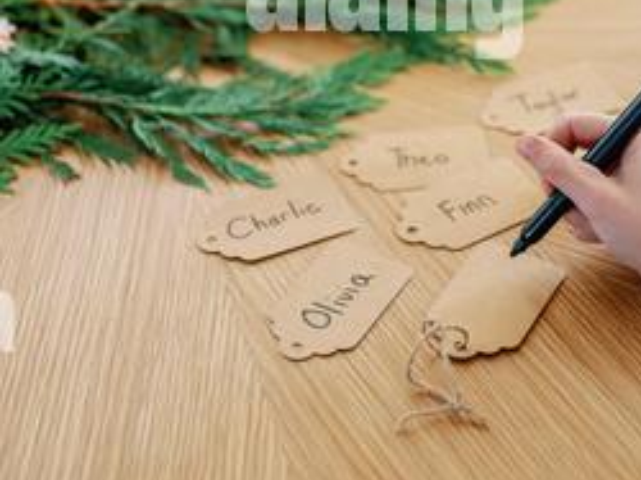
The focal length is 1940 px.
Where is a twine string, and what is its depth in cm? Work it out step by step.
Location: (434, 391)
Opposite edges: (432, 324), (442, 417)
Apparent size = sqrt((442 - 432)^2 + (417 - 324)^2) = 94 px
True size: about 4.5 cm
Distance = focal length * true size / apparent size = 1940 * 4.5 / 94 = 92.9 cm
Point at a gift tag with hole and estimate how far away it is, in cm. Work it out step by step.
Location: (278, 216)
Opposite edges: (198, 237), (347, 201)
Apparent size = sqrt((347 - 198)^2 + (237 - 201)^2) = 153 px
True size: about 8.4 cm
Distance = focal length * true size / apparent size = 1940 * 8.4 / 153 = 106.5 cm
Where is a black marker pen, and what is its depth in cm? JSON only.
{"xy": [603, 152], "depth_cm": 103.9}
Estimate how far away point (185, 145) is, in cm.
112.9
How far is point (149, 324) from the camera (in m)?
0.999
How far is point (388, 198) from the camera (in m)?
1.084
